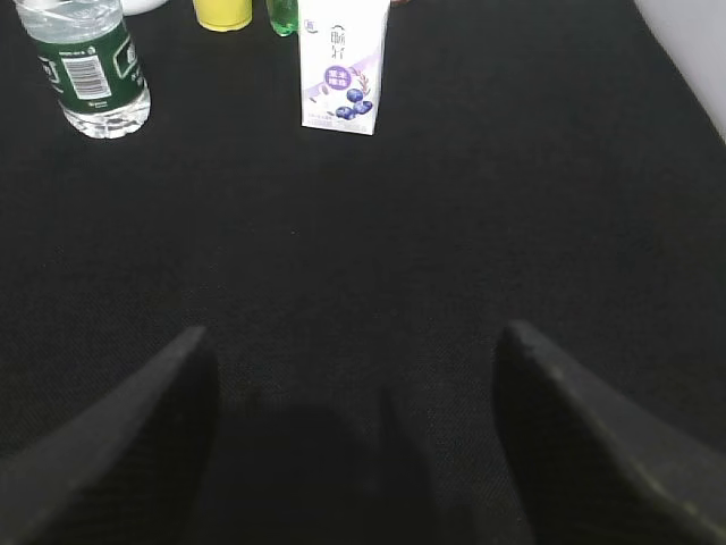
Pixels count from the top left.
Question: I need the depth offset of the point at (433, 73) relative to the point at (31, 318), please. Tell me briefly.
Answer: By about 15.4 centimetres.

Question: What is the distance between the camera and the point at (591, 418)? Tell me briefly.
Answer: Roughly 8.1 centimetres from the viewpoint.

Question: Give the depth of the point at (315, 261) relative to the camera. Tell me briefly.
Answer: Estimated at 31.7 centimetres.

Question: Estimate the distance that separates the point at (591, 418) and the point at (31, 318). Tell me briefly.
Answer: It's about 28.6 centimetres.

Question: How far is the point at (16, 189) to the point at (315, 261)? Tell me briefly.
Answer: Close to 18.7 centimetres.

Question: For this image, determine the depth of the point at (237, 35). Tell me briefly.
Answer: It's 45.2 centimetres away.

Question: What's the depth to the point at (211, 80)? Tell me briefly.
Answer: I'd estimate 41.5 centimetres.

